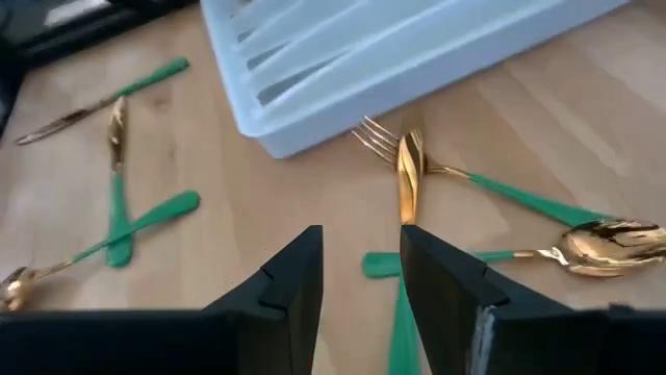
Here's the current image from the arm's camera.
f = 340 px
**Question:** If the gripper shifted slightly left, as seen from its camera, would its distance to the fork at (457, 174) become smaller or larger?
**Answer:** larger

**Question:** If the camera image were mistakenly flipped horizontally, would the spoon at (603, 245) appear to the left or right of the gripper?
**Answer:** left

**Question:** If the aim is to nudge the fork at (457, 174) so it ends up nearer the spoon at (603, 245), should the gripper contact the fork at (457, 174) on its left or right side from the camera's perspective?
**Answer:** left

